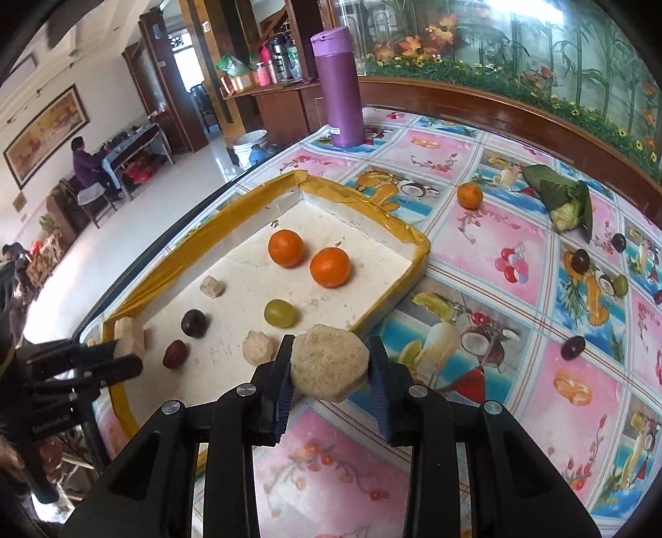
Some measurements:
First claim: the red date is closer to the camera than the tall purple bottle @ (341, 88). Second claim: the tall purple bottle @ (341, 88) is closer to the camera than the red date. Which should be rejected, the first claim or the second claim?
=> the second claim
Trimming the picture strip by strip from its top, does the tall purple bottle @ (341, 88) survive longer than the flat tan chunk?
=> no
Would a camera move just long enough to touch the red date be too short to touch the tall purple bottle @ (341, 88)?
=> yes
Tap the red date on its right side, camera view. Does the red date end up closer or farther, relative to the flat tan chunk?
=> farther
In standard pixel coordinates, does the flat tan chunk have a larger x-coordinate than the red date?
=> yes
